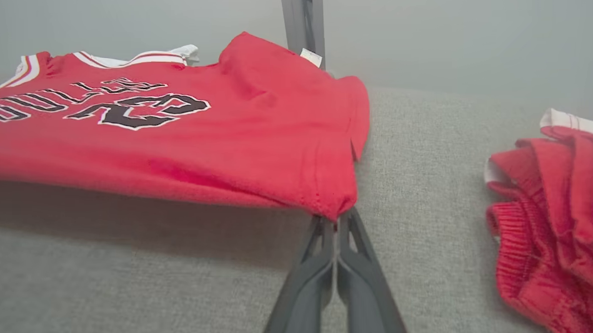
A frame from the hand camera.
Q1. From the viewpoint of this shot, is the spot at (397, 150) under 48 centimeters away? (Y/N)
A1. Y

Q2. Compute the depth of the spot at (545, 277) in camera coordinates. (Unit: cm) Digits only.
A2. 11.3

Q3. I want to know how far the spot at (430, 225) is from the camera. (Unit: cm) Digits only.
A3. 16.9

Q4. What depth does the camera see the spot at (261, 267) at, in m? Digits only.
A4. 0.161

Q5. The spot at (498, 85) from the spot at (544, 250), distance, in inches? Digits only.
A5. 19.7

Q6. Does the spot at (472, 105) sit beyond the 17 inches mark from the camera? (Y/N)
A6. N

